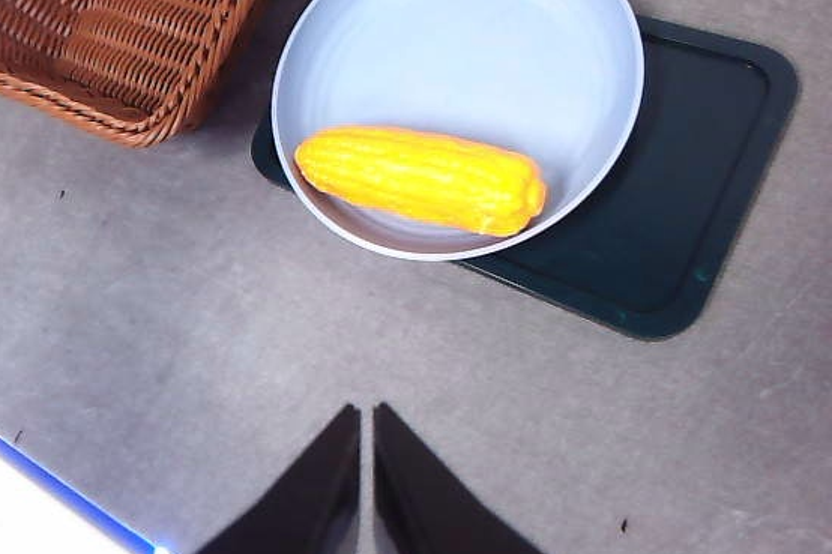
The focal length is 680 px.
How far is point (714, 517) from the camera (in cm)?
30.5
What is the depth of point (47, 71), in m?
0.465
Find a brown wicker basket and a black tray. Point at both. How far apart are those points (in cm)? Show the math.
Brown wicker basket: pixel (116, 41), depth ≈ 46.4 cm
Black tray: pixel (633, 261), depth ≈ 33.8 cm
Offset across the image ≈ 33.8 cm
Depth offset = 46.4 - 33.8 = 12.6 cm
Straight-line distance = √(offset across the image² + depth offset²) = √(33.8² + 12.6²) = 36.1 cm
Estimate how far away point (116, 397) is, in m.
0.405
